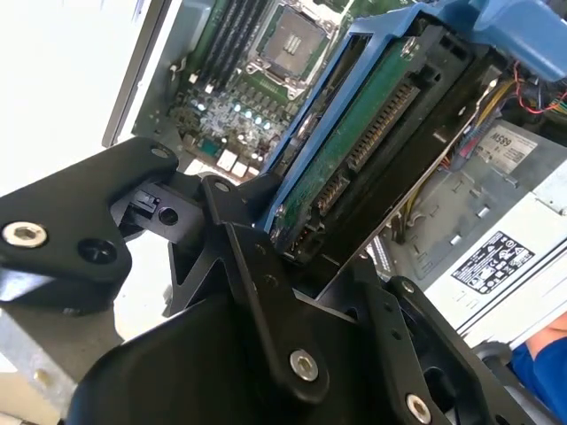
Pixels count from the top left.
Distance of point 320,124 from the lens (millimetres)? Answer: 129 millimetres.
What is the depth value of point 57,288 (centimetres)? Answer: 6.3 centimetres.
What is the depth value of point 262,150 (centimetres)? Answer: 44.6 centimetres.
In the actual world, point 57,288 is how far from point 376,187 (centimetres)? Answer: 8.3 centimetres.
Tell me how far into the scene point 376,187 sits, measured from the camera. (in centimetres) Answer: 10.4 centimetres.
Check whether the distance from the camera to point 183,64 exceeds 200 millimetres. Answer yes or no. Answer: Yes.
